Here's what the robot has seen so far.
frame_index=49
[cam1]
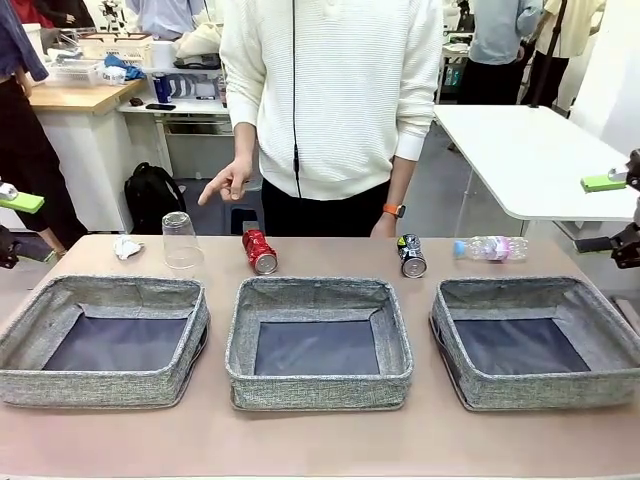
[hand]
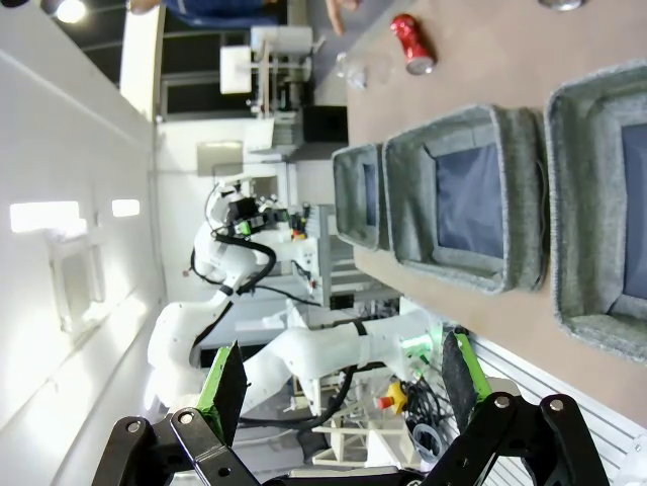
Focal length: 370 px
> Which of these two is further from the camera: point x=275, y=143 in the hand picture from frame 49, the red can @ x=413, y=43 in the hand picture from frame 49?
Point x=275, y=143 in the hand picture from frame 49.
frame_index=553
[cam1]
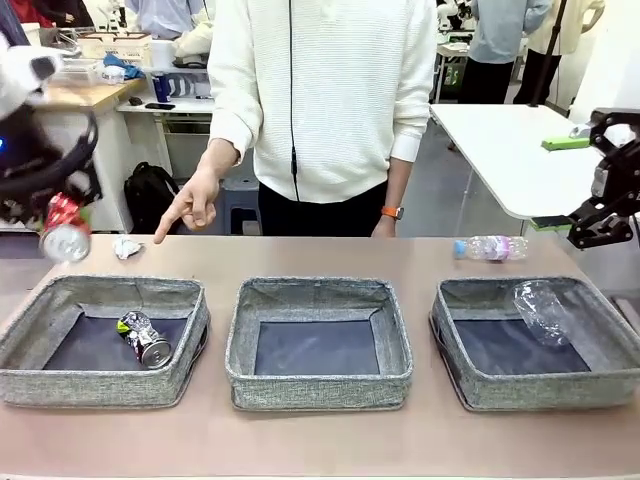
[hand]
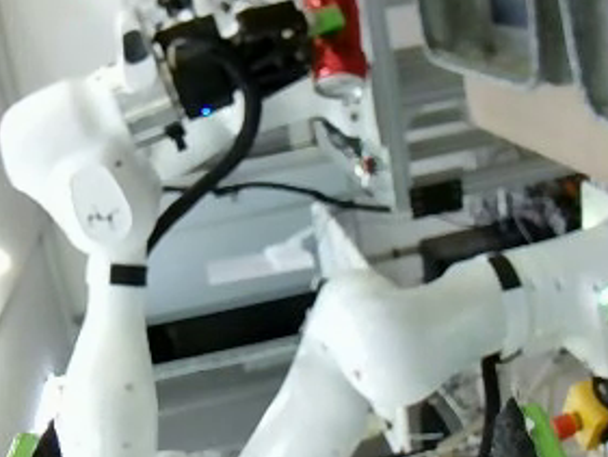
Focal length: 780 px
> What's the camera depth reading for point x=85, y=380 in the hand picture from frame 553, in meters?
0.76 meters.
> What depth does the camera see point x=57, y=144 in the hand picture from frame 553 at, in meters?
0.71 meters.
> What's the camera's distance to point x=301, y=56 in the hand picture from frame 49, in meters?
4.92 meters.
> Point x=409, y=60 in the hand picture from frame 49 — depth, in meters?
0.57 meters.
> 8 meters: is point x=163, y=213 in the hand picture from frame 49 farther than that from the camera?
No.
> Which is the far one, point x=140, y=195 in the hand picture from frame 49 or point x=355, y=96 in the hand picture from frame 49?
Point x=140, y=195 in the hand picture from frame 49.
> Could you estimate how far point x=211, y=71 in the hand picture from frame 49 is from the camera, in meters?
5.59 meters.
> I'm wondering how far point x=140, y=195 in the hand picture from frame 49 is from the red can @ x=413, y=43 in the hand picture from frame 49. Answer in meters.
4.87 meters.
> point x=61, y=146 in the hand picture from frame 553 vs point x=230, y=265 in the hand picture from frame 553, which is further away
Point x=230, y=265 in the hand picture from frame 553.
